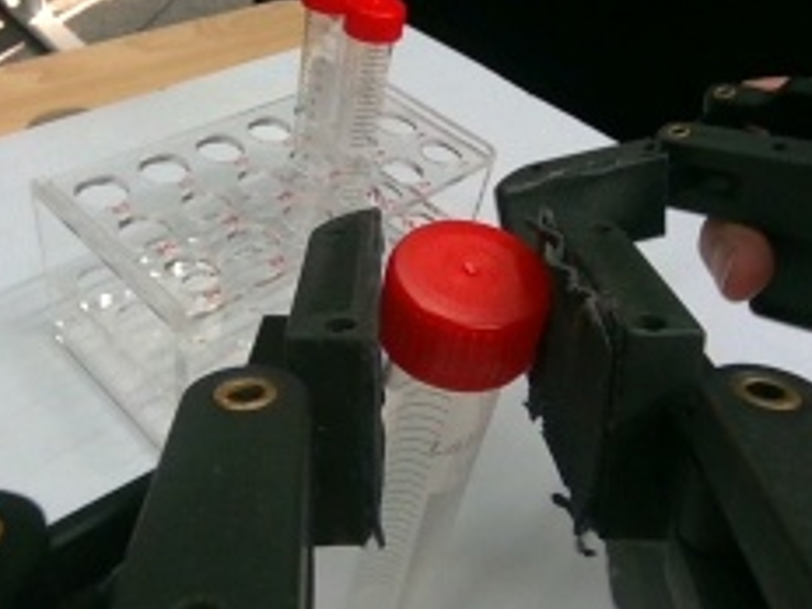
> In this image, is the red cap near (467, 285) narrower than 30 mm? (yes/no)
yes
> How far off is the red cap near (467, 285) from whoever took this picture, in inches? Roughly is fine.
about 3 in
